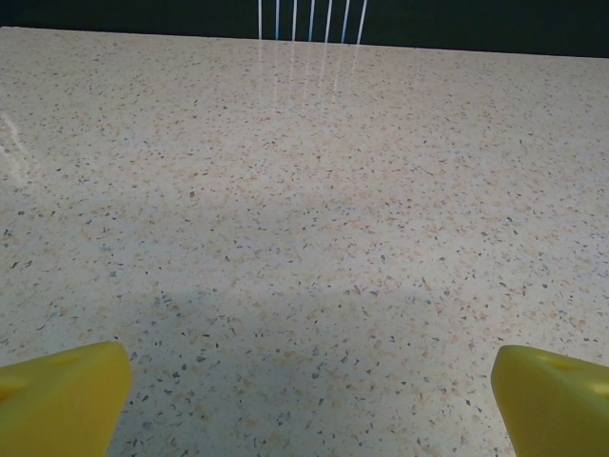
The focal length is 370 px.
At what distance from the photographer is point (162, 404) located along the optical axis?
0.513 ft

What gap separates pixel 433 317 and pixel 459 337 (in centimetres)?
1.5

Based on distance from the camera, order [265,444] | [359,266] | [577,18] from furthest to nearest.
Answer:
[577,18], [359,266], [265,444]

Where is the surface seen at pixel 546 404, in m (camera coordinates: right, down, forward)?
(0.049, 0.036, 0.075)

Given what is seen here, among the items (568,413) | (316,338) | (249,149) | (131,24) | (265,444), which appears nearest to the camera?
(568,413)

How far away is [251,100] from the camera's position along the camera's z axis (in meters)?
0.320

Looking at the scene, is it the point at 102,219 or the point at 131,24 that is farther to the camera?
the point at 131,24

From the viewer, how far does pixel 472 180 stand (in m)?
0.272

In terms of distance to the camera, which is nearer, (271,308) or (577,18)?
(271,308)

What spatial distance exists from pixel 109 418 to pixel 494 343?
17.5 cm

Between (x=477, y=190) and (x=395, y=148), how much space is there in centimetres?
6.9

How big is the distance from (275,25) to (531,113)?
0.275 metres

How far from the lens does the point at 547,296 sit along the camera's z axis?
0.684ft

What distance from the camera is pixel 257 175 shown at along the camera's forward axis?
0.256 metres

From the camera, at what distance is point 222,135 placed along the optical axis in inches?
11.18

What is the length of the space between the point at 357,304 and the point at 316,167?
4.42 inches

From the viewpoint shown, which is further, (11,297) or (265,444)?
(11,297)

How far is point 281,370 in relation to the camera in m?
0.170

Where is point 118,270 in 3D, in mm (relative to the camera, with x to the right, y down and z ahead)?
(-100, 23, 198)

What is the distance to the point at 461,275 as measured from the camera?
8.41 inches

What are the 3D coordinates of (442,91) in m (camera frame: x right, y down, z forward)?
(0.134, -0.132, 0.359)

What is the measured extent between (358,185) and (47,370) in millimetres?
213

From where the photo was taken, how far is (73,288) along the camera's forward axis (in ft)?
0.619
